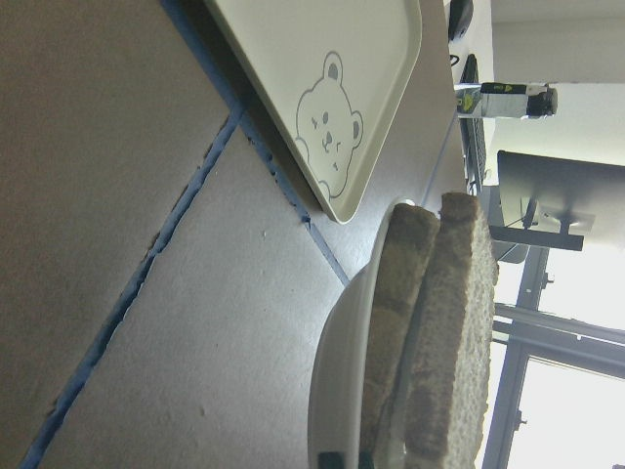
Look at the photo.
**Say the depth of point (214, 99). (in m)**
0.264

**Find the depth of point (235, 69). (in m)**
0.276

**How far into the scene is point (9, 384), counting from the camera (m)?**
0.187

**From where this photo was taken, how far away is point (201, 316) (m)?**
0.284

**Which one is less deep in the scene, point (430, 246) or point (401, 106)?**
point (430, 246)

